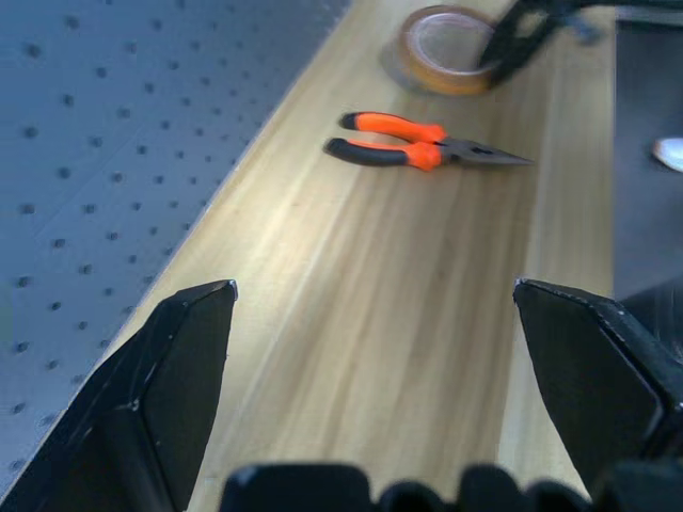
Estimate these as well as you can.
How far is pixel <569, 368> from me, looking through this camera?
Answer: 82 mm
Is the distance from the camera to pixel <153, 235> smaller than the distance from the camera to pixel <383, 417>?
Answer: no
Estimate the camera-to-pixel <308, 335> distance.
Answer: 251 mm
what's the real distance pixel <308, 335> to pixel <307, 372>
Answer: 23 mm
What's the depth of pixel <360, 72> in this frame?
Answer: 402 mm
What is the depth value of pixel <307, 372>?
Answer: 239 mm
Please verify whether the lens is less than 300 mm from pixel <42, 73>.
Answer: yes
